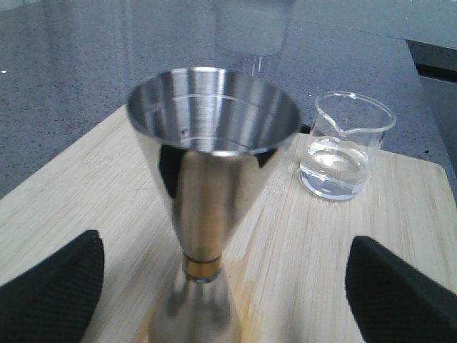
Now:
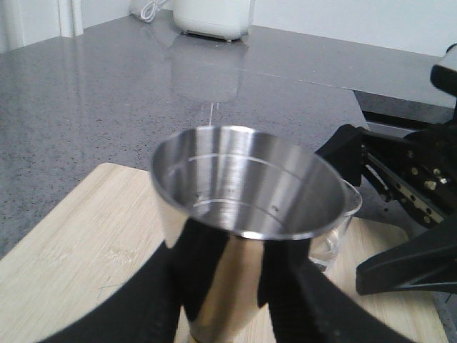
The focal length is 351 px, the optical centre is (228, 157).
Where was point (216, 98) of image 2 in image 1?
[258, 43]
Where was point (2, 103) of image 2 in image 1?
[54, 39]
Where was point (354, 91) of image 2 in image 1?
[407, 41]
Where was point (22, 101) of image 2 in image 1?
[72, 39]
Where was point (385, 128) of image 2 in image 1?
[440, 82]
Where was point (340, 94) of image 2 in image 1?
[391, 43]
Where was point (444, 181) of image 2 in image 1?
out of view
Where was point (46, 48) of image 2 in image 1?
out of view
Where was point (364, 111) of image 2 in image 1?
[417, 64]
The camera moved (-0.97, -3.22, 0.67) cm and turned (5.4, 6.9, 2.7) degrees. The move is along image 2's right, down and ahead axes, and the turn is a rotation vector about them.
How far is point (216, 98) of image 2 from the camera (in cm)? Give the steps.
Same point in image 1: (258, 43)
Lens distortion: small
Corrected for the turn = (258, 43) rotated by (-5.4, -6.9, -2.7) degrees = (211, 79)
Shift in y = 79 − 98 = -19 px
Pixels from centre = 79 − 157 = -78 px
Depth = (focal length × move down − pixels from centre × move ahead) ÷ shift = (351 × (-3.22) − (-78) × 0.67) ÷ (-19) = (-1130.22 − (-52.26)) ÷ (-19) = -1077.96 ÷ (-19) = 56.7 cm
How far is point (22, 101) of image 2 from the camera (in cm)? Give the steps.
Same point in image 1: (72, 39)
Lens distortion: small
Corrected for the turn = (72, 39) rotated by (-5.4, -6.9, -2.7) degrees = (18, 77)
Shift in y = 77 − 101 = -24 px
Pixels from centre = 77 − 157 = -80 px
Depth = (focal length × move down − pixels from centre × move ahead) ÷ shift = (351 × (-3.22) − (-80) × 0.67) ÷ (-24) = (-1130.22 − (-53.6)) ÷ (-24) = -1076.62 ÷ (-24) = 44.9 cm
